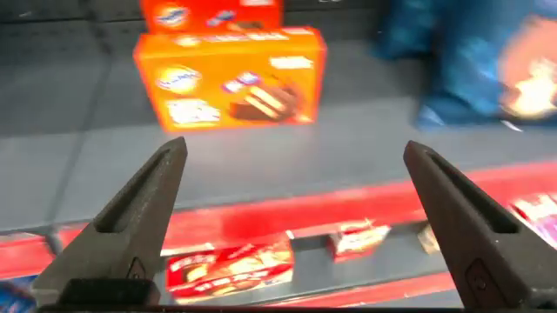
Prompt: What's the 3D distance the orange box seen at (231, 78) to the point at (347, 146)? In metres, please. Just the number.
Response: 0.149

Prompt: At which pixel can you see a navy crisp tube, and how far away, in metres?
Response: Can't see any navy crisp tube

